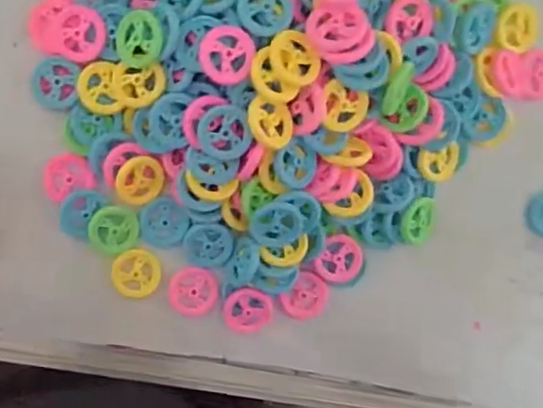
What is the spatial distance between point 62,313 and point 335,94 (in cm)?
30.7

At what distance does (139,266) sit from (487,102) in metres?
0.234

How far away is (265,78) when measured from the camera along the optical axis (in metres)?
0.300

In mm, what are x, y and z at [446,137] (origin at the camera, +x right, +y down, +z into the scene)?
(98, -39, 353)

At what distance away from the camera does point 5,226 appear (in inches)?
17.36

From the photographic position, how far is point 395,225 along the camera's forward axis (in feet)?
1.182

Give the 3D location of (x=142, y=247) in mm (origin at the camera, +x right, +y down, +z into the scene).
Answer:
(-79, 26, 333)

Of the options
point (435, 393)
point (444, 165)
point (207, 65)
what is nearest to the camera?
point (207, 65)

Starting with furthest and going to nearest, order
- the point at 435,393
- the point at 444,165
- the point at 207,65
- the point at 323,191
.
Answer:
the point at 435,393 > the point at 444,165 > the point at 323,191 > the point at 207,65

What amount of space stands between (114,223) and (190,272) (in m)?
0.054

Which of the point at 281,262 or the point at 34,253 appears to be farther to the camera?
the point at 34,253

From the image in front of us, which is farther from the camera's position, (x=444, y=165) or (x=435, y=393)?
(x=435, y=393)

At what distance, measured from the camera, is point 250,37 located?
301 mm

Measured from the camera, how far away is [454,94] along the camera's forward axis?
13.87 inches

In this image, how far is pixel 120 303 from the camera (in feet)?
1.616

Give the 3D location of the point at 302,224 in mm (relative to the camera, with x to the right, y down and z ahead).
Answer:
(15, 12, 331)

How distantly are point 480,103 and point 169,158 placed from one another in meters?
0.187

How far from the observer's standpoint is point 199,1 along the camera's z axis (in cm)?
29.9

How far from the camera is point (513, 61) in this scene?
371mm

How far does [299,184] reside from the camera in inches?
12.88

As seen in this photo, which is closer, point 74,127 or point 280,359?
point 74,127

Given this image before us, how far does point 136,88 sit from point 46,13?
6.5cm

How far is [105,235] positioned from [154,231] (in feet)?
0.095
